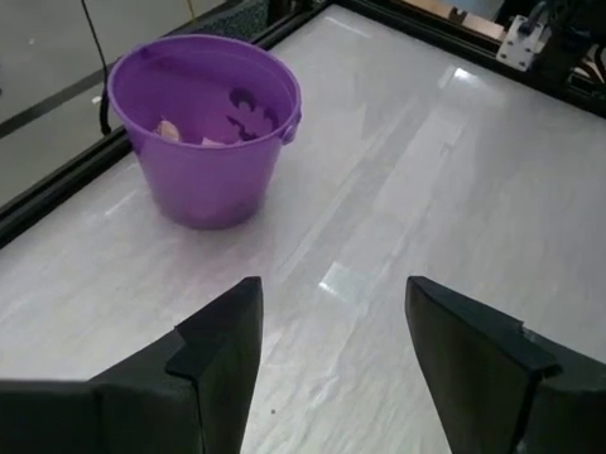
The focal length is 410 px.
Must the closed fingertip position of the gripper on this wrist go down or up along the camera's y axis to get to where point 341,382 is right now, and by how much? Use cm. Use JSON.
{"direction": "down", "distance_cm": 9.9}

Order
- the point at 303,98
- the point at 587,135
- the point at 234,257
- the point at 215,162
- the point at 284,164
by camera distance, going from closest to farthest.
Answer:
the point at 215,162
the point at 234,257
the point at 284,164
the point at 303,98
the point at 587,135

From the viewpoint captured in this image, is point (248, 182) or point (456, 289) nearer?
point (248, 182)

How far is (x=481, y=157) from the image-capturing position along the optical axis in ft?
1.66

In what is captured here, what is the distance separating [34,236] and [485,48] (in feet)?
2.25

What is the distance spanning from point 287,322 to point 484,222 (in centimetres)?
24.6

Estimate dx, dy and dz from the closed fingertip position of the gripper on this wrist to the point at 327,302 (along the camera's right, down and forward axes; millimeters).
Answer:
(12, 44, 242)

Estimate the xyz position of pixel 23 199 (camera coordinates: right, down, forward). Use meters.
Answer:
(-0.242, -0.023, 0.347)

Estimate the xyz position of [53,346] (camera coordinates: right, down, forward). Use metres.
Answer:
(-0.182, 0.087, 0.293)

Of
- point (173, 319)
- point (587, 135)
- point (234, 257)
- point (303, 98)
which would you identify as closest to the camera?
point (173, 319)

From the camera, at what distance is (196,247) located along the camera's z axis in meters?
0.36

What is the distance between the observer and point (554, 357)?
0.210 ft

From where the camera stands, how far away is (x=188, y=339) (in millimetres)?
70

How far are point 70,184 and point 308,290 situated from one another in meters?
0.24

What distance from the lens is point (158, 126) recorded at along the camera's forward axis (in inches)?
15.05

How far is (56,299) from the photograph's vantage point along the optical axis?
314mm

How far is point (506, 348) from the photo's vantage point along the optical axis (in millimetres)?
67

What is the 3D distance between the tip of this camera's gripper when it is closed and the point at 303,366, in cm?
22.3

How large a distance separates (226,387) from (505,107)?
0.62 metres

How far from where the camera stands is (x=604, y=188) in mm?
508

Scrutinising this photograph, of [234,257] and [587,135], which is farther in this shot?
[587,135]

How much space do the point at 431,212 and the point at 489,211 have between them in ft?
0.23

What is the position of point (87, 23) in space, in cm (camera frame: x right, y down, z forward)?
(-110.4, -104.5, 207.2)

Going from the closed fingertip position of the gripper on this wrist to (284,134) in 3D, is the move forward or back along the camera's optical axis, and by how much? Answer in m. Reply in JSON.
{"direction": "forward", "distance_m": 0.198}

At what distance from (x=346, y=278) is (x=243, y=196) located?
11.8 cm

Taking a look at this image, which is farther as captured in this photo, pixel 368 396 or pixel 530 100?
pixel 530 100

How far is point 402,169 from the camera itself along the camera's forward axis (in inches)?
18.45
